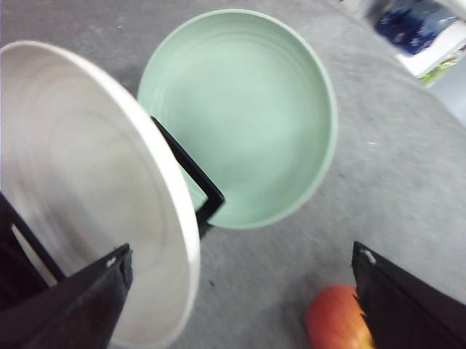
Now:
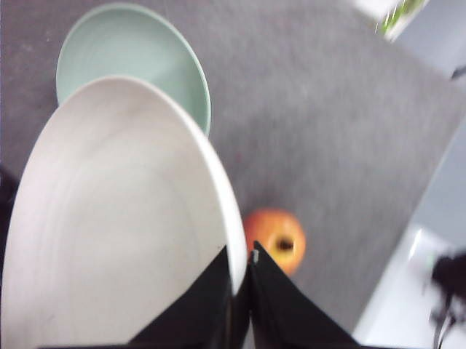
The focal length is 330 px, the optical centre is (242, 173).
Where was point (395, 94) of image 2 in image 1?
[453, 168]
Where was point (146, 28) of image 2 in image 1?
[274, 48]
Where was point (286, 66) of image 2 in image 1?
[355, 114]
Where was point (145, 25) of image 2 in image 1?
[276, 44]
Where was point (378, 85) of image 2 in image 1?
[439, 154]
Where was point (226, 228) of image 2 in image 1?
moved
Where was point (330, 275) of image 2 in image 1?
out of view
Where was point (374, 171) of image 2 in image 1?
[436, 248]
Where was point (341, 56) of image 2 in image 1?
[405, 116]
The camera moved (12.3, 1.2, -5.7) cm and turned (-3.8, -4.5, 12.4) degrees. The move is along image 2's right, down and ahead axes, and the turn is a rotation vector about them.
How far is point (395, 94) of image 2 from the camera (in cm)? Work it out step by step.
In image 1: (453, 168)
Lens distortion: small
Corrected for the turn = (453, 168) rotated by (3.8, 4.5, -12.4) degrees = (484, 94)
Disparity in x = 484 - 395 = 89 px
Pixels from centre = 484 - 242 = 242 px
Depth = (focal length * move right - pixels from centre * move ahead) / disparity = (330 * 12.3 - 242 * (-5.7)) / 89 = (4059 - (-1379.4)) / 89 = 5438.4 / 89 = 61.1 cm
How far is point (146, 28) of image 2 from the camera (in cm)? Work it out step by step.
In image 1: (274, 48)
Lens distortion: small
Corrected for the turn = (274, 48) rotated by (3.8, 4.5, -12.4) degrees = (270, 14)
Disparity in x = 270 - 146 = 124 px
Pixels from centre = 270 - 242 = 28 px
Depth = (focal length * move right - pixels from centre * move ahead) / disparity = (330 * 12.3 - 28 * (-5.7)) / 124 = (4059 - (-159.6)) / 124 = 4218.6 / 124 = 34.0 cm
